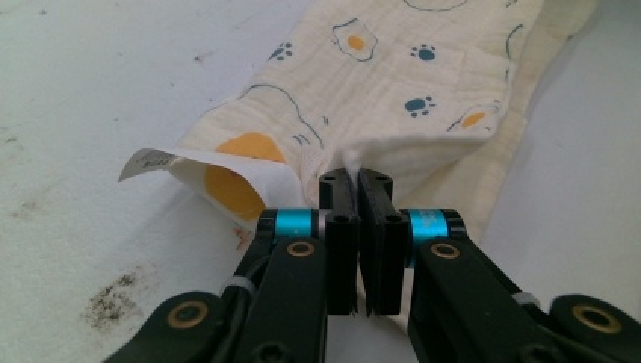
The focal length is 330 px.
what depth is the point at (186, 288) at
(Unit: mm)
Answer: That's 135 millimetres.
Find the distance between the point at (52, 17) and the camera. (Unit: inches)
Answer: Looks like 10.1 inches.
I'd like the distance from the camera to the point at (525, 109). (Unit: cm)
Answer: 18.6 centimetres or so.
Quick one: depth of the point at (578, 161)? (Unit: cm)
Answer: Roughly 16.6 centimetres.
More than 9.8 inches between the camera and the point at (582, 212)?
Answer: No.
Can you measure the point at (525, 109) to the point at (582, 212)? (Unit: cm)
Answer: They're about 6.6 centimetres apart.
